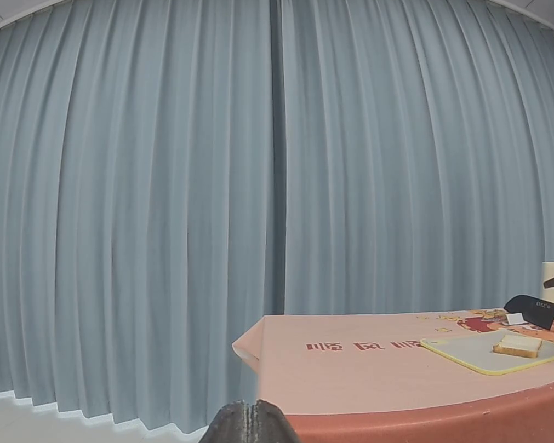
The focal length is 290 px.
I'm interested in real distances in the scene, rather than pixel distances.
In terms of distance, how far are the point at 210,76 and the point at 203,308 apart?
119.9cm

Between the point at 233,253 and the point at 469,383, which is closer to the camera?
the point at 469,383

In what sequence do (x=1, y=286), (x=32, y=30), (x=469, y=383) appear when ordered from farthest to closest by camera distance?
(x=32, y=30)
(x=1, y=286)
(x=469, y=383)

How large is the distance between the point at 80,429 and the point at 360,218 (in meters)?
1.76

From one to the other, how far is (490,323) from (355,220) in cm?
80.1

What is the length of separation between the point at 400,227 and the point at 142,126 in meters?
1.40

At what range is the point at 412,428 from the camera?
8.65 inches

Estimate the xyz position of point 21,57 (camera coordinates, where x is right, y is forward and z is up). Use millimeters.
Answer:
(-1725, 1399, 1244)

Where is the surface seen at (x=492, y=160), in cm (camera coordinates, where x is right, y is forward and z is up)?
(120.7, 142.0, 37.0)

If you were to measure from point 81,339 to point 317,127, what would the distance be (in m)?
1.61

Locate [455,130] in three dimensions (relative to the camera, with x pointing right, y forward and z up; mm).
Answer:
(980, 1445, 519)

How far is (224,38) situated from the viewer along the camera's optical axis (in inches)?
57.05

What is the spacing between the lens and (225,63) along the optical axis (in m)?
1.42

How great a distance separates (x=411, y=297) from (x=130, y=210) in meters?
1.45

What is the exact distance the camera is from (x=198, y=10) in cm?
146.4

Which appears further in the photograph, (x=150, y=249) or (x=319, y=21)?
(x=319, y=21)

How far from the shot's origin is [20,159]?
129.4 centimetres

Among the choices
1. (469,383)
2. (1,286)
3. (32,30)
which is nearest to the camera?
(469,383)

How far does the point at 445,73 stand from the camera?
1.50m

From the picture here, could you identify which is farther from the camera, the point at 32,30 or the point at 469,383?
the point at 32,30

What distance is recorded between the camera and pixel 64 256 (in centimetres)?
124.0

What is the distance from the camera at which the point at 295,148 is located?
1355 millimetres

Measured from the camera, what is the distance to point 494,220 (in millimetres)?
1389
